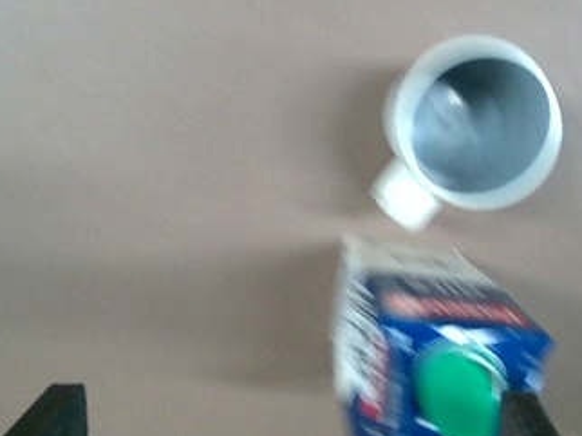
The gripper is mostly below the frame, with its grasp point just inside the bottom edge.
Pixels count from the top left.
In which lateral direction, left or right, does the cup @ (470, 111) sit relative to the gripper? Reply in plain English.
Answer: Hmm, right.
Which direction along the image's vertical axis must the gripper shift to point at the cup @ (470, 111)? Reply in plain English.
Answer: I'd say up.
